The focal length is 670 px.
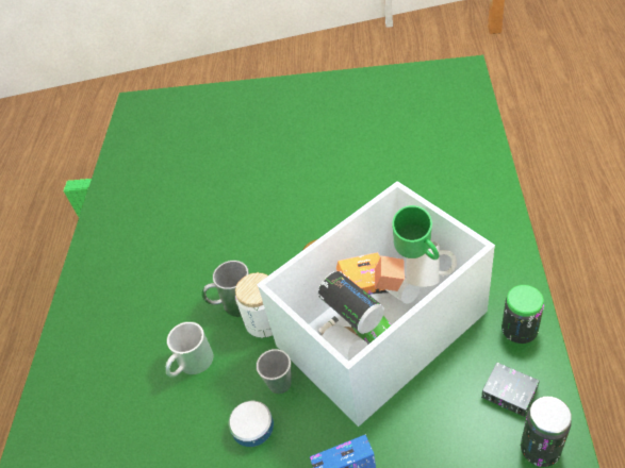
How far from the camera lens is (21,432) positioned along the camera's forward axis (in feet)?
4.58

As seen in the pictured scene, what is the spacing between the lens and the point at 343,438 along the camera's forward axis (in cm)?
129.5

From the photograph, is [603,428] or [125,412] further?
[603,428]

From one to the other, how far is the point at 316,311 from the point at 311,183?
0.43 metres

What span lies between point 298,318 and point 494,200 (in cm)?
68.0

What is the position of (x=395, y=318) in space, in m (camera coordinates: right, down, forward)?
(0.180, 0.184, 1.458)

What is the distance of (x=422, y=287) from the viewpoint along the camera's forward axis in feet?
4.93

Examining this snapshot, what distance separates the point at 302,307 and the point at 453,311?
0.32 metres

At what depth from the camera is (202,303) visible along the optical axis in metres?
1.56

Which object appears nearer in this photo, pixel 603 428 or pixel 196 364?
pixel 196 364

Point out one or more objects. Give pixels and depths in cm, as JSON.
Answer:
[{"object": "mug", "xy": [413, 229], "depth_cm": 138.8}, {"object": "jar", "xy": [545, 431], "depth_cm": 111.0}, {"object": "can", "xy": [350, 302], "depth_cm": 124.4}]

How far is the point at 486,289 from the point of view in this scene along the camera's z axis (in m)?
1.37

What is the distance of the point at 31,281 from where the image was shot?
2521 millimetres

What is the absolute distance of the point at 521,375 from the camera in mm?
1302

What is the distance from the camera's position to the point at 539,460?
1186 mm

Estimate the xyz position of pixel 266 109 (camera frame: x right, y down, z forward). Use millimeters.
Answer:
(-137, -374, 2016)

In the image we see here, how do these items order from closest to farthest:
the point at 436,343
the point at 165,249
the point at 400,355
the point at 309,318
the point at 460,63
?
1. the point at 400,355
2. the point at 436,343
3. the point at 309,318
4. the point at 165,249
5. the point at 460,63

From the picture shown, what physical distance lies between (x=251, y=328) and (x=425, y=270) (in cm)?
39.1
